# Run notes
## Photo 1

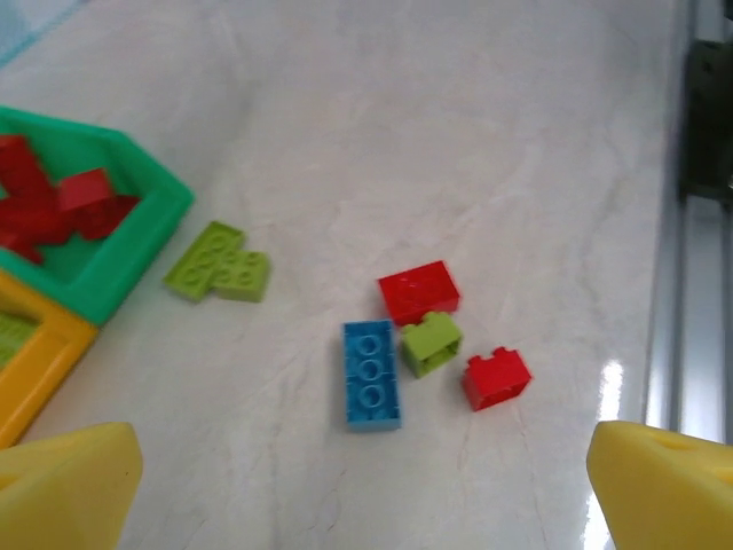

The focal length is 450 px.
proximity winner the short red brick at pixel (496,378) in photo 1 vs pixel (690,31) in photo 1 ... short red brick at pixel (496,378) in photo 1
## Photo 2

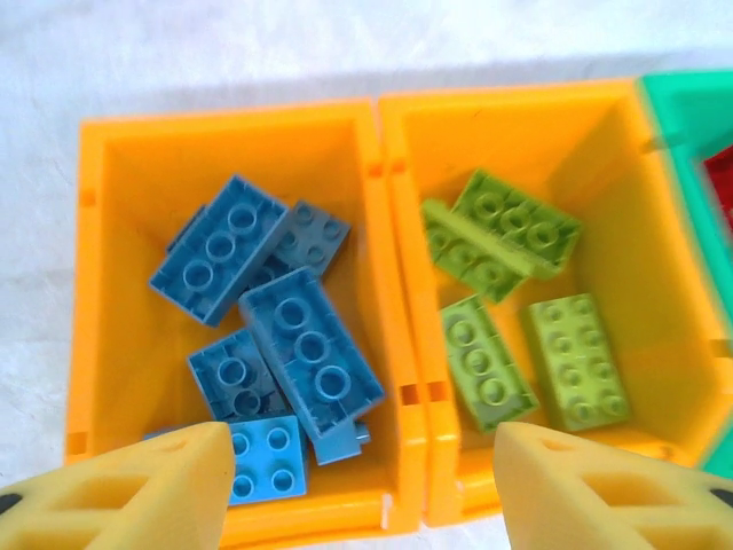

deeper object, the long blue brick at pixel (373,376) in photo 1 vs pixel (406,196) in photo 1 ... pixel (406,196) in photo 1
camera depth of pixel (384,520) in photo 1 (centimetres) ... 24
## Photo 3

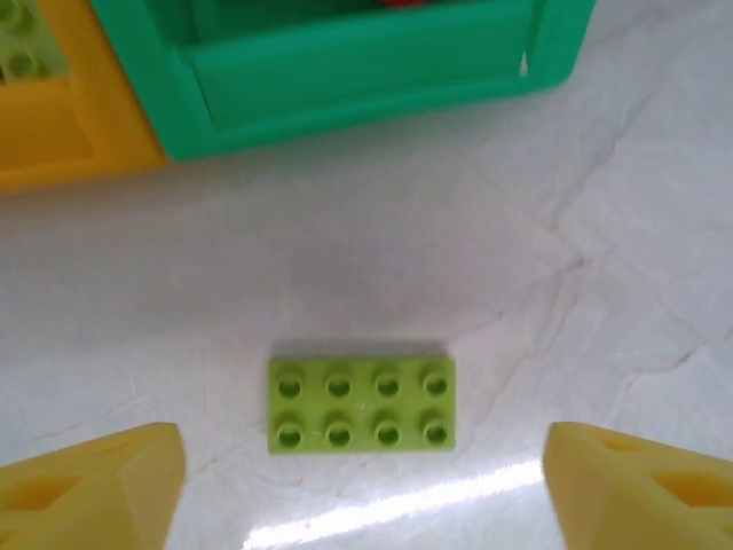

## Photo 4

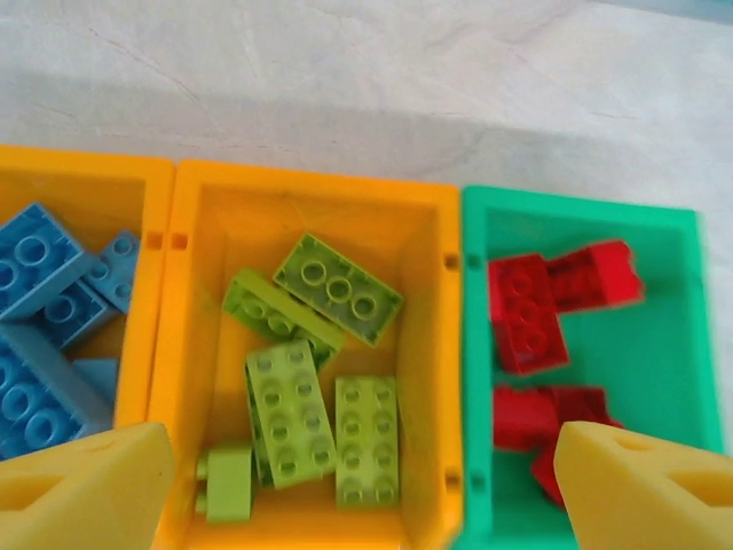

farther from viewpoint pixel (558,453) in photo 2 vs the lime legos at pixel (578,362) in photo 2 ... lime legos at pixel (578,362) in photo 2
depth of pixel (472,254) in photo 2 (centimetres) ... 23
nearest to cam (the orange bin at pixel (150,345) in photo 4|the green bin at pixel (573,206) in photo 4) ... orange bin
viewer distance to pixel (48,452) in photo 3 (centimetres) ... 15
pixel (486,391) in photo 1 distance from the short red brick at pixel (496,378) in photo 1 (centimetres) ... 1
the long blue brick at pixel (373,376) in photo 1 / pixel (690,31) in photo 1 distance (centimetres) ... 49
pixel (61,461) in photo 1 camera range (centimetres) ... 7
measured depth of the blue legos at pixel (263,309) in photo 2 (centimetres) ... 19
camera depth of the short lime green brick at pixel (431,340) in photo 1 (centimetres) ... 27
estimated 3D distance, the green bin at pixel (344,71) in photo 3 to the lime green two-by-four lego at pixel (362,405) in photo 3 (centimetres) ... 10
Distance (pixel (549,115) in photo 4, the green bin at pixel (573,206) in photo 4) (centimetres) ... 13
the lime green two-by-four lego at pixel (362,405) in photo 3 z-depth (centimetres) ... 15
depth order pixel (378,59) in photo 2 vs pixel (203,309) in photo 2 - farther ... pixel (378,59) in photo 2
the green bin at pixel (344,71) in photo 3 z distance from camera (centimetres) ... 12
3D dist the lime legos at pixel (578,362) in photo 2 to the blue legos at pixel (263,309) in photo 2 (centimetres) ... 15
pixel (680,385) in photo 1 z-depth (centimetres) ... 27
